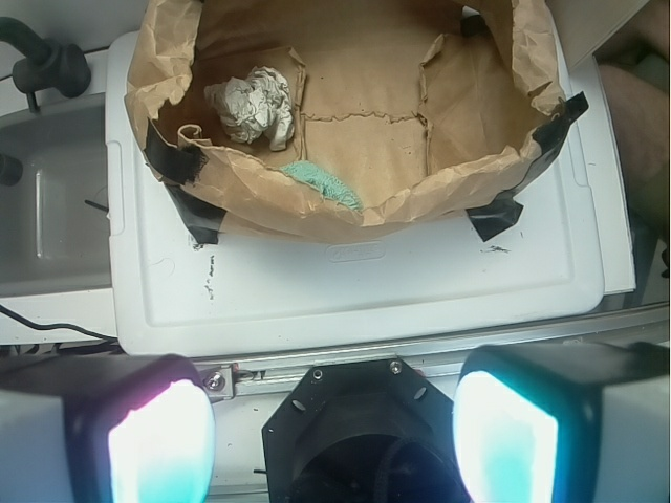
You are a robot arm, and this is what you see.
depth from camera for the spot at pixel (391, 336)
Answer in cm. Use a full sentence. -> Looking through the camera, the spot at pixel (391, 336) is about 28.2 centimeters away.
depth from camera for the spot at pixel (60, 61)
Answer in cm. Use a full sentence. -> Looking through the camera, the spot at pixel (60, 61) is about 29.5 centimeters away.
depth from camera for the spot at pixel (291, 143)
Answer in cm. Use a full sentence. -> Looking through the camera, the spot at pixel (291, 143) is about 29.0 centimeters away.
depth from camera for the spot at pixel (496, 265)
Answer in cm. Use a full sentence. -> Looking through the camera, the spot at pixel (496, 265) is about 28.4 centimeters away.
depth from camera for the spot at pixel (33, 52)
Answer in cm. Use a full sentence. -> Looking through the camera, the spot at pixel (33, 52) is about 27.3 centimeters away.
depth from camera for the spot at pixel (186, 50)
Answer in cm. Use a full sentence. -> Looking through the camera, the spot at pixel (186, 50) is about 19.6 centimeters away.
